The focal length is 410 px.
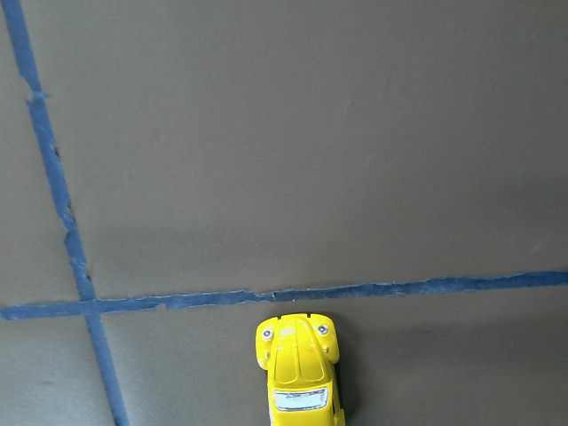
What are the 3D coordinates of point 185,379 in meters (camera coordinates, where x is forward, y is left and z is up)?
(0.267, 0.064, -0.106)

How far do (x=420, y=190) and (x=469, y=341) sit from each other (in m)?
0.101

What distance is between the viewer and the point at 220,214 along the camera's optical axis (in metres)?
0.233

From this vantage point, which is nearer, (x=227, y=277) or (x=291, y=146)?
(x=291, y=146)

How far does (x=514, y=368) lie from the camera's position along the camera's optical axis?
25.4 centimetres

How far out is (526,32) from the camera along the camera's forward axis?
0.199m

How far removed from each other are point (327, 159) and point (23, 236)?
183mm

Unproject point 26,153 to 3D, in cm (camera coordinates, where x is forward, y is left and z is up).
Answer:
(22.8, 14.3, 3.4)

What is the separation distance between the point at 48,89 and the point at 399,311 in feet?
0.758

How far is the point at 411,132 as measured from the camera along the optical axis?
215mm

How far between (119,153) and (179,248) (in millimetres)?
63

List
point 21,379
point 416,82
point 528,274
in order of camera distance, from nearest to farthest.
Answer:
point 416,82 < point 528,274 < point 21,379

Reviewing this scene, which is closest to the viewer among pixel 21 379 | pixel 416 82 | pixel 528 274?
pixel 416 82

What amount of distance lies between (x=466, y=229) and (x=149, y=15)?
201mm

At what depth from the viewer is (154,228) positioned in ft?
0.780

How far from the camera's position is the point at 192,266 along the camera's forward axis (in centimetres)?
24.4

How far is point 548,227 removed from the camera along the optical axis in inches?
8.93

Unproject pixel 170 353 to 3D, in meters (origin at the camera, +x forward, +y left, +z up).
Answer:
(0.262, 0.072, -0.088)

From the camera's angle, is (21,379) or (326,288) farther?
(21,379)

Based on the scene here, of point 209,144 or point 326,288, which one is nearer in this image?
point 209,144

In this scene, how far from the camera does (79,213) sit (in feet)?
0.778

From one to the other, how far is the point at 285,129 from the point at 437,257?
4.44 inches

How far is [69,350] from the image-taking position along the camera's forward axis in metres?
0.265
